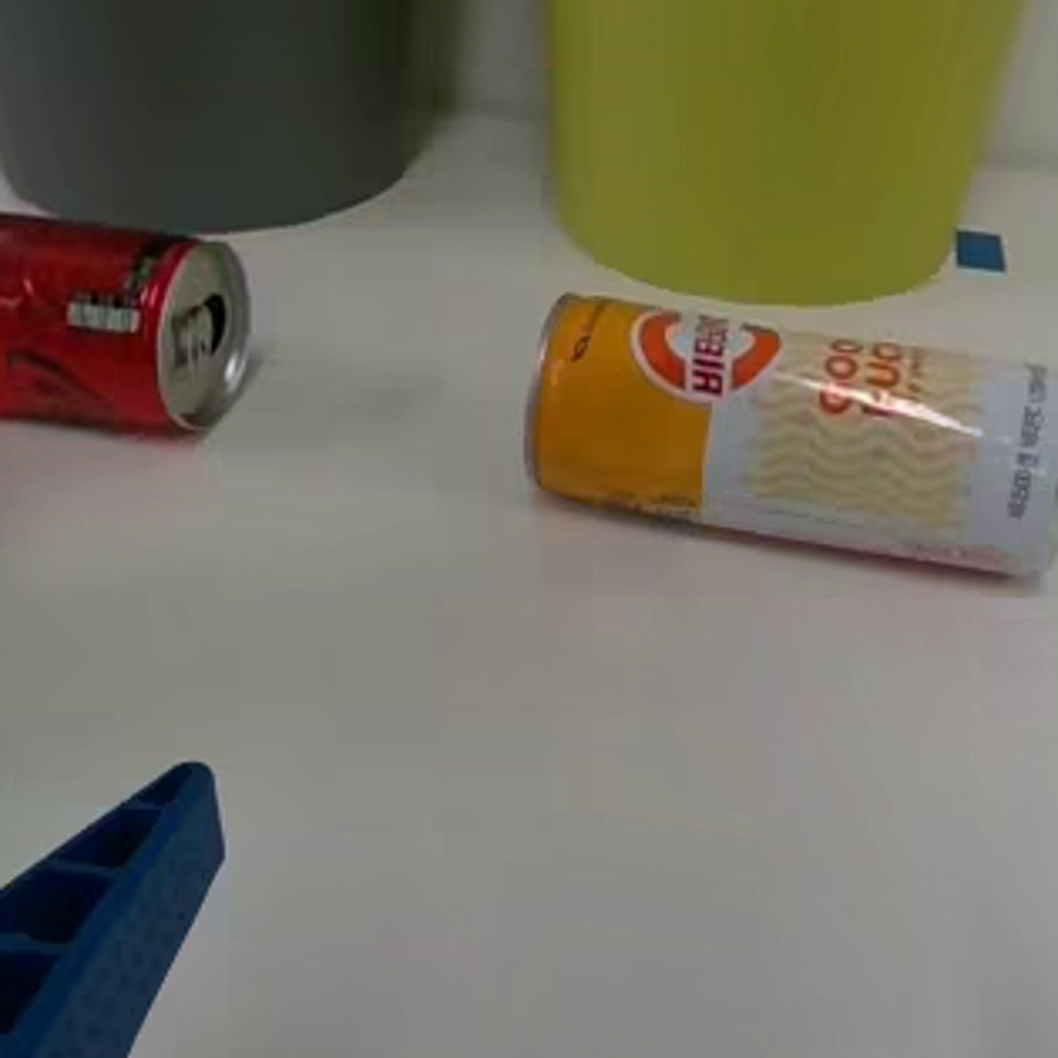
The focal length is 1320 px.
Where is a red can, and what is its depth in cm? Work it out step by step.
Location: (5, 317)
Edges: (62, 416), (83, 226)
Apparent size = sqrt((83 - 62)^2 + (416 - 226)^2) = 191 px
Real size ≈ 5.1 cm
Distance from the camera = focal length * real size / apparent size = 1320 * 5.1 / 191 = 35.2 cm
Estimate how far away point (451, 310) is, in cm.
44.5
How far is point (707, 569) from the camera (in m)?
0.334
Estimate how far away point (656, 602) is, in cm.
32.1
